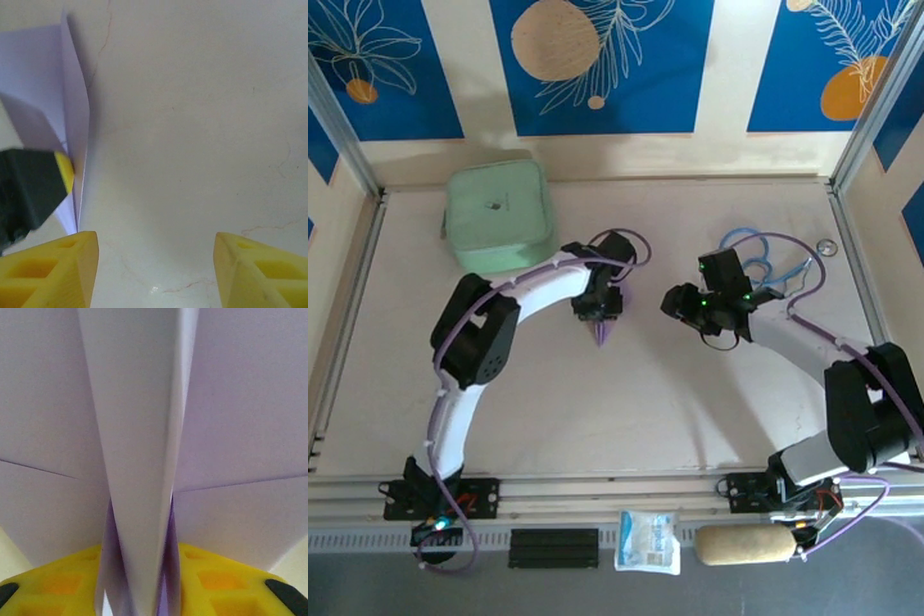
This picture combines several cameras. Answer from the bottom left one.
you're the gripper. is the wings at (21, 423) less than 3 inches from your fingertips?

yep

